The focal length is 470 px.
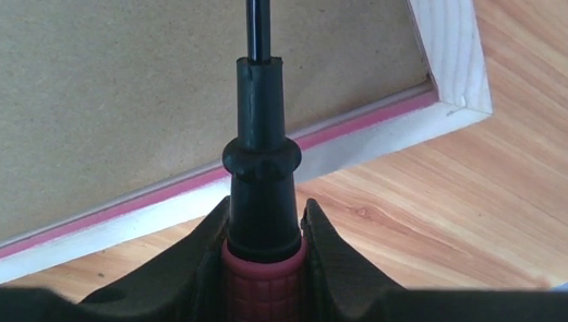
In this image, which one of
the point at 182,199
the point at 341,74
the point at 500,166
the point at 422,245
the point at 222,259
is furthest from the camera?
the point at 422,245

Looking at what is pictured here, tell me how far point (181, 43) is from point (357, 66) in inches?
2.01

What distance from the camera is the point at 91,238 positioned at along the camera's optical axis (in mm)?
175

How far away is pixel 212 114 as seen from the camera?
0.146 m

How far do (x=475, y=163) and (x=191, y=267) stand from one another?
0.134 metres

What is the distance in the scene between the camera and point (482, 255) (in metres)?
0.237

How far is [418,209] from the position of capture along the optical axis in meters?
0.204

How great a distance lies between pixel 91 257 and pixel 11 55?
119 millimetres

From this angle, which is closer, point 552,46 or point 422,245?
point 552,46

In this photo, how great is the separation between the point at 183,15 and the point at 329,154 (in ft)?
0.202

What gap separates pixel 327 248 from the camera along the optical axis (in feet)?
0.320

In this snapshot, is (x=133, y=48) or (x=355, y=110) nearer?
(x=133, y=48)

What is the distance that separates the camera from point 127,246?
0.213m

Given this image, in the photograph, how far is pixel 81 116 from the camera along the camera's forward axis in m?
0.143

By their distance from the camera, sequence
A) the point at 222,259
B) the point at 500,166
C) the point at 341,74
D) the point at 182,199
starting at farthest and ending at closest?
the point at 500,166
the point at 182,199
the point at 341,74
the point at 222,259

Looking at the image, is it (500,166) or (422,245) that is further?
(422,245)

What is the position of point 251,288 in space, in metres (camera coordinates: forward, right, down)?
(0.092, -0.006, 0.025)

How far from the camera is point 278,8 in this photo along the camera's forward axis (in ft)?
0.402

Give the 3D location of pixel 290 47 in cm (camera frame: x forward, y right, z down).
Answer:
(13.1, 0.2, -3.2)

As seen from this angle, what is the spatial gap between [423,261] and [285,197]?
0.530 ft

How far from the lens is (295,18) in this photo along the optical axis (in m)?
0.125

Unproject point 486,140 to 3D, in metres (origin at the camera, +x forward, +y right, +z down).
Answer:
(0.174, 0.076, -0.008)
